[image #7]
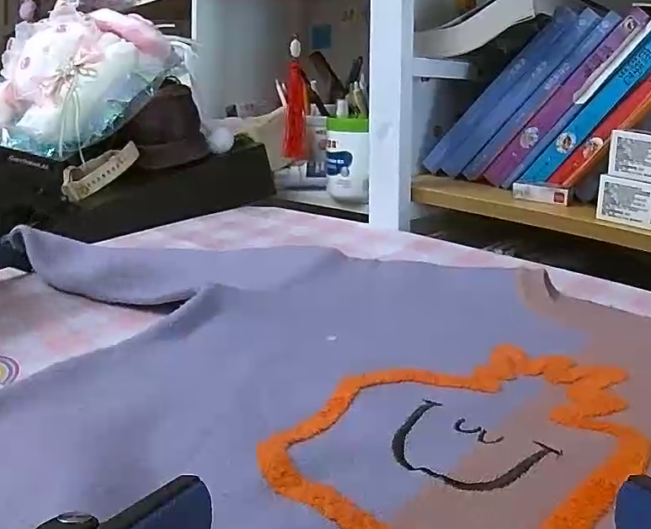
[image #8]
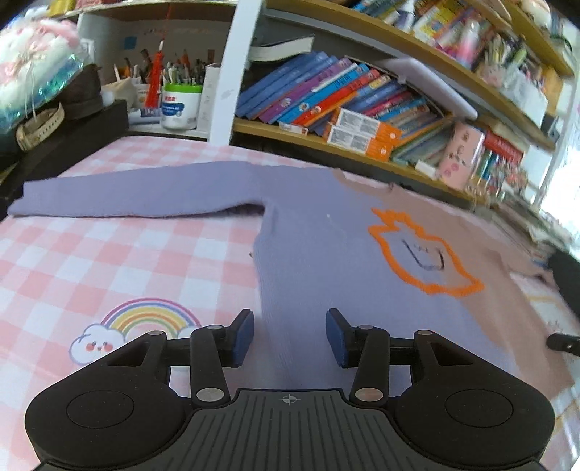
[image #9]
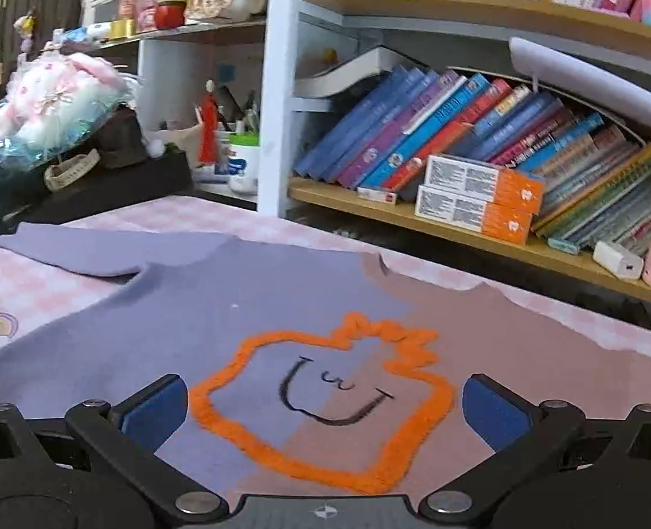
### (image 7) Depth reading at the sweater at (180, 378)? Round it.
Roughly 0.31 m

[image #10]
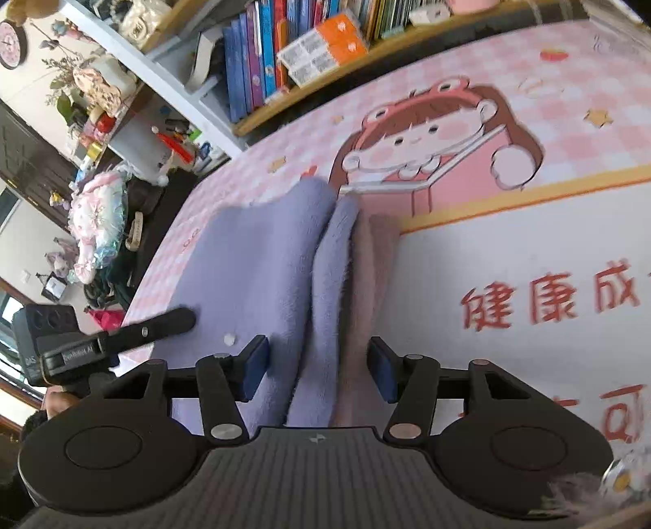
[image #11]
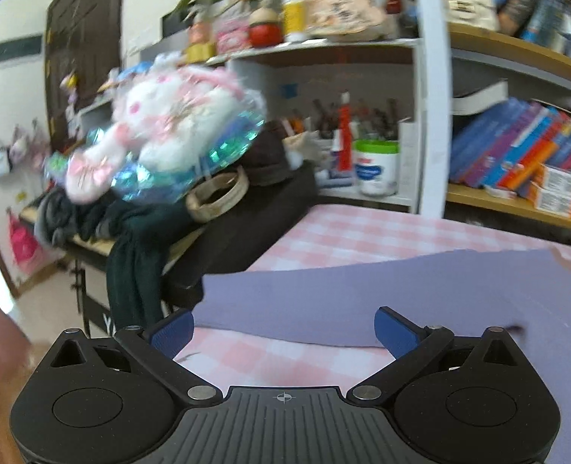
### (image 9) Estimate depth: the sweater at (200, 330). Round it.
Roughly 0.30 m

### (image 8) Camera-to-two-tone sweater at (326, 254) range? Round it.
Roughly 0.24 m

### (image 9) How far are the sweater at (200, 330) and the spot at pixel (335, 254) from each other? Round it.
Roughly 0.19 m

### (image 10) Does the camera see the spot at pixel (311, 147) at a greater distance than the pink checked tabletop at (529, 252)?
Yes

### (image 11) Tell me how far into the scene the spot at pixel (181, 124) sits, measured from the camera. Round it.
Roughly 0.33 m

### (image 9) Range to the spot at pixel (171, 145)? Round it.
Roughly 0.73 m

